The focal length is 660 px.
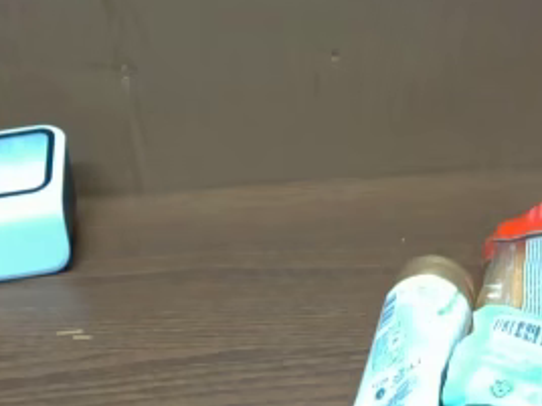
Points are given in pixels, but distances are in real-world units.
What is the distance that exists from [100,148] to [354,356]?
35.5 centimetres

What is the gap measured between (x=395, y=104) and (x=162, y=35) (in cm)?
21.7

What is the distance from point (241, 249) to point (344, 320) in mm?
125

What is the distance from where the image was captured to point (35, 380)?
0.395 meters

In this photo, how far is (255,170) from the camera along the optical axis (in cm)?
63.4

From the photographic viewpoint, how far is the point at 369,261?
491 mm

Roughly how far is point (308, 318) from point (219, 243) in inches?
5.02

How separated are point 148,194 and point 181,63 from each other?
5.20 inches

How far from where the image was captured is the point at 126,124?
2.043ft

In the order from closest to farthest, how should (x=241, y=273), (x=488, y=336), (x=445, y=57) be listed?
(x=488, y=336) < (x=241, y=273) < (x=445, y=57)

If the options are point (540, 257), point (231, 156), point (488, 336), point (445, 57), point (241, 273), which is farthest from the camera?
point (231, 156)

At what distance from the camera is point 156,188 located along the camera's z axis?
2.123 feet

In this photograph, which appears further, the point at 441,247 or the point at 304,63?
the point at 304,63

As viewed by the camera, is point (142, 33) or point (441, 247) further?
point (142, 33)

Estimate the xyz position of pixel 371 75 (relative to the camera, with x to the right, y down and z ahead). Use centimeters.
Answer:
(8.7, -11.2, 59.1)

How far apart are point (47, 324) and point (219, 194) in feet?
0.732

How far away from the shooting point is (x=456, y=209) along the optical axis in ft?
1.813

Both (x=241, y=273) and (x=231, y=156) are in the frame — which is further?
(x=231, y=156)

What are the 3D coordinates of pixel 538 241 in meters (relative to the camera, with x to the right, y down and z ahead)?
(0.153, 0.022, 0.392)

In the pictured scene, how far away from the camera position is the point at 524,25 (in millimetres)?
568

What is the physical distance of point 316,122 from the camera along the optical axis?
61.1 centimetres

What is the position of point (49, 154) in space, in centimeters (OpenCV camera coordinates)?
(-18.6, -4.1, 53.6)

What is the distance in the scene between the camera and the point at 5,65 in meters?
0.606
